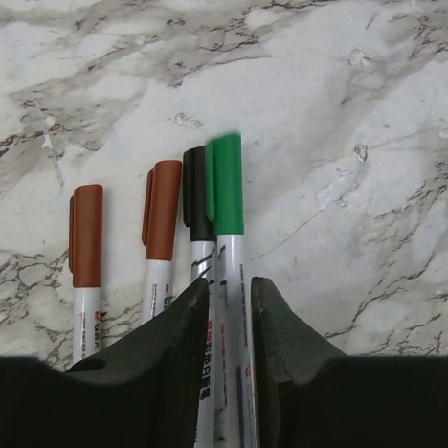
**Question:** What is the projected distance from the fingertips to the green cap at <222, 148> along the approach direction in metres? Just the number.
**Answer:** 0.054

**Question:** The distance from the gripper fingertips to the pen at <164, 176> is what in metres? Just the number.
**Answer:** 0.056

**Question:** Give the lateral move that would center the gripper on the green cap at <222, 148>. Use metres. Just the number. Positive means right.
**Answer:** -0.004

